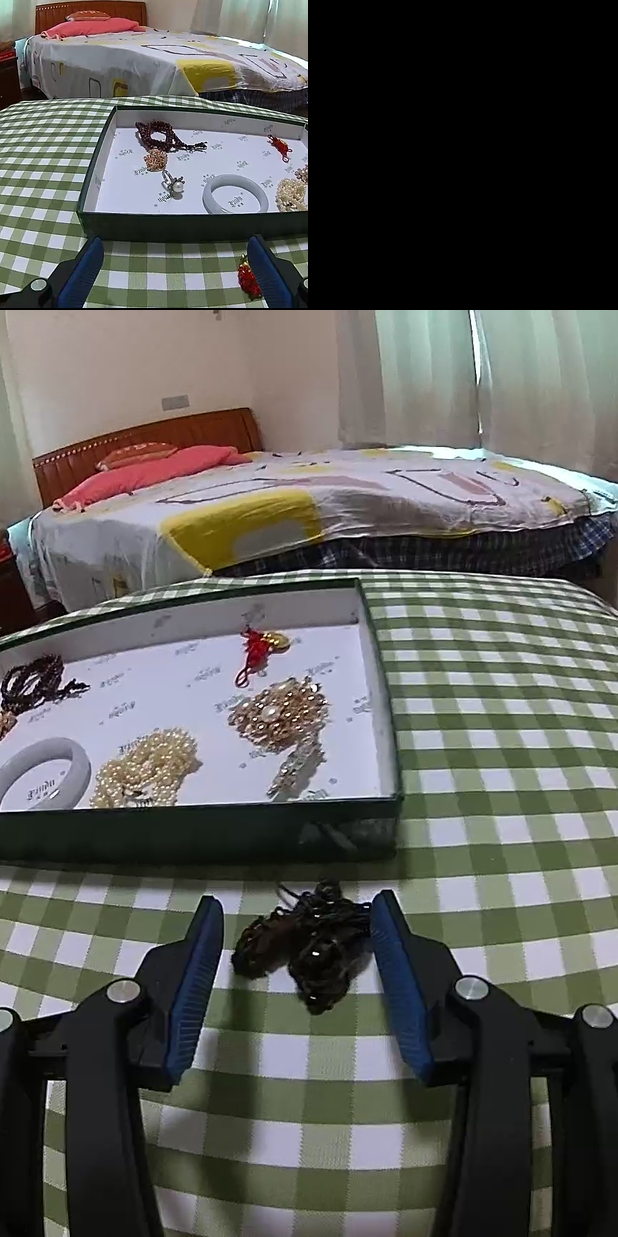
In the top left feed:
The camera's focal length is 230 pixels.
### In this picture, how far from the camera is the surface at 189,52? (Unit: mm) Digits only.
677

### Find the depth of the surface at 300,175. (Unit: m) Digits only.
0.261

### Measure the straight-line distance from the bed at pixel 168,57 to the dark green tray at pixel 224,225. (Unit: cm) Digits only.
49.7

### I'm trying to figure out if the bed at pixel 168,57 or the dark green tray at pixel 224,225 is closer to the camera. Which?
dark green tray

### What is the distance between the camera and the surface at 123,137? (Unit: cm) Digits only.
32.0

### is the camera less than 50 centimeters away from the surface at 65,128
Yes.

